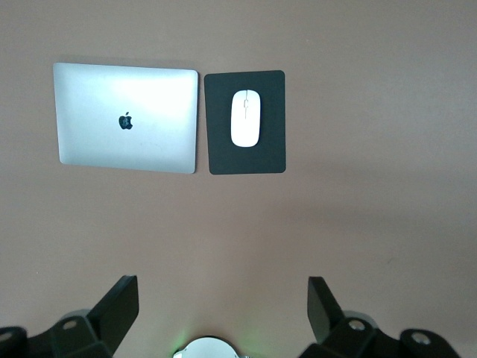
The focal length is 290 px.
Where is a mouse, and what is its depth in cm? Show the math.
Location: (246, 101)
Opposite edges: (244, 147), (246, 89)
Span in pixels = √((246 − 244)² + (147 − 89)²) = 58 px
Actual span ≈ 11.5 cm
Distance from the camera = focal length × actual span / span in pixels = 290 × 11.5 / 58 = 57.5 cm
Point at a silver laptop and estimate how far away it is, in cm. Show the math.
Location: (124, 117)
Opposite edges: (57, 114), (196, 121)
Span in pixels = √((196 − 57)² + (121 − 114)²) = 139 px
Actual span ≈ 30.7 cm
Distance from the camera = focal length × actual span / span in pixels = 290 × 30.7 / 139 = 64.1 cm
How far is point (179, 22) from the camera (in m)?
0.569
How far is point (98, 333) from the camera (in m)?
0.110
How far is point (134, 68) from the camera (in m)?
0.589
